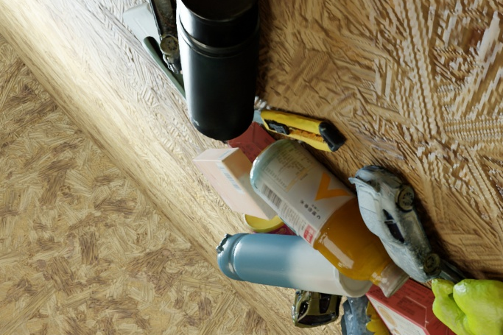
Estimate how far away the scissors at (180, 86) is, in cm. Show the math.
Opposite edges: (153, 35), (226, 142)
Physical size parallel to the image plane ≈ 15.1 cm
Size in the image = √((226 - 153)² + (142 - 35)²) = 130 px
Focal length ≈ 680 px
Distance = focal length · physical size / size in the image = 680 · 15.1 / 130 = 79.0 cm
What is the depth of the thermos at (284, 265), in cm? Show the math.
Opposite edges: (217, 261), (371, 283)
Physical size parallel to the image plane ≈ 18.3 cm
Size in the image = √((371 - 217)² + (283 - 261)²) = 156 px
Distance = focal length · physical size / size in the image = 680 · 18.3 / 156 = 79.8 cm
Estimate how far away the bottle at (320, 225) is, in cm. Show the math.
Opposite edges: (260, 153), (402, 284)
Physical size parallel to the image plane ≈ 19.2 cm
Size in the image = √((402 - 260)² + (284 - 153)²) = 193 px
Distance = focal length · physical size / size in the image = 680 · 19.2 / 193 = 67.6 cm
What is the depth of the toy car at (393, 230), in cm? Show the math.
Opposite edges: (376, 165), (422, 283)
Physical size parallel to the image plane ≈ 11.0 cm
Size in the image = √((422 - 376)² + (283 - 165)²) = 127 px
Distance = focal length · physical size / size in the image = 680 · 11.0 / 127 = 58.9 cm
